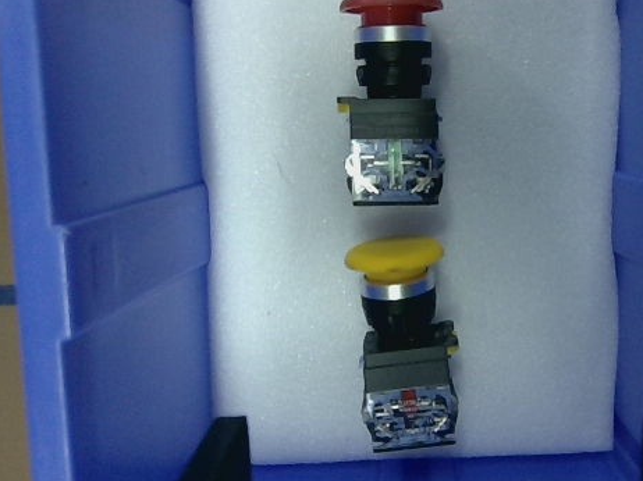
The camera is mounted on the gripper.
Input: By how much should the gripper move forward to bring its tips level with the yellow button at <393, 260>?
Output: ~3.3 inches.
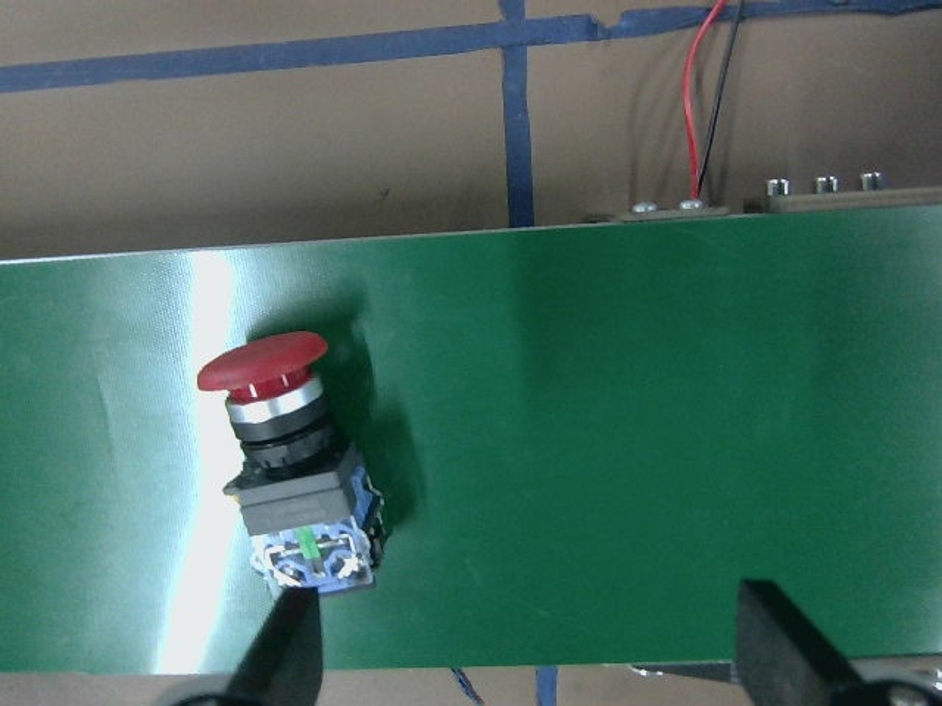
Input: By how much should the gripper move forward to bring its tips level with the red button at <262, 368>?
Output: ~1.6 inches.
